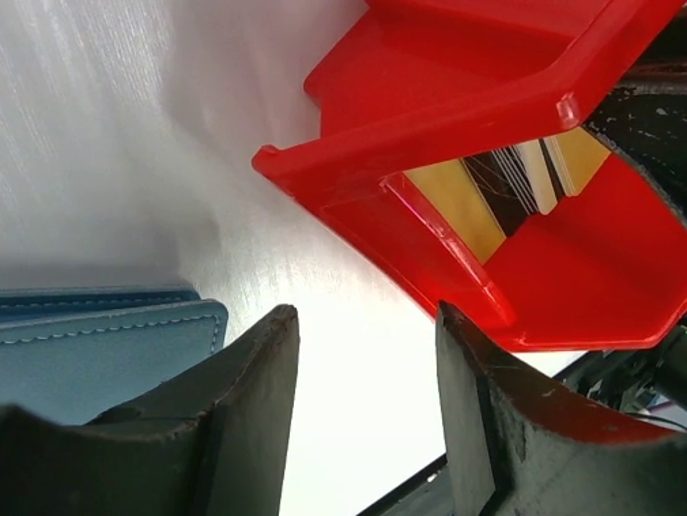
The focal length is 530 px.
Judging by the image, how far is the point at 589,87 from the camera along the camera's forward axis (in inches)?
3.23

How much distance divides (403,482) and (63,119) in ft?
0.808

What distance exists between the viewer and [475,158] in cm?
16.5

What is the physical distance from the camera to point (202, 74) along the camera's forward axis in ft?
0.412

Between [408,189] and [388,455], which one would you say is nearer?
[408,189]

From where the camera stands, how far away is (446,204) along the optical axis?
0.171 m

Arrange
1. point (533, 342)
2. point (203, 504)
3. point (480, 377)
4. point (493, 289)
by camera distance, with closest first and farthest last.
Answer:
point (203, 504), point (480, 377), point (493, 289), point (533, 342)

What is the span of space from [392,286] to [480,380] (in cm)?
11.2

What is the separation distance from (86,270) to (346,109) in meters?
0.076

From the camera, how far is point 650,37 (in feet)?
0.278

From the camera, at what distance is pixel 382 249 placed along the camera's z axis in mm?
136

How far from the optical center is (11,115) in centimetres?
10.9

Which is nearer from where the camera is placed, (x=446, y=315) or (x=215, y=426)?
(x=215, y=426)

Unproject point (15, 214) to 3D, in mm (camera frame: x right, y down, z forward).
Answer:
(-72, -10, 119)

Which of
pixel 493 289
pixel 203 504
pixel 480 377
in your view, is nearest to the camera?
pixel 203 504

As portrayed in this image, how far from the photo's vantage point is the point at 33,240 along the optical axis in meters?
0.124

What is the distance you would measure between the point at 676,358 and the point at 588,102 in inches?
14.56

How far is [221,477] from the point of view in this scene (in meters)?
0.074

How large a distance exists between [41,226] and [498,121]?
10.3cm

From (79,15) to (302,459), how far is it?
181mm

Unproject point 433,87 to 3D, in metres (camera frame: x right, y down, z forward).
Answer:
(0.018, -0.034, 0.105)

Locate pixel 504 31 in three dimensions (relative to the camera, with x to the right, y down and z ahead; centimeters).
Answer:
(3.0, -4.2, 9.6)

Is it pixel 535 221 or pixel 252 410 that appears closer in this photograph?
pixel 252 410
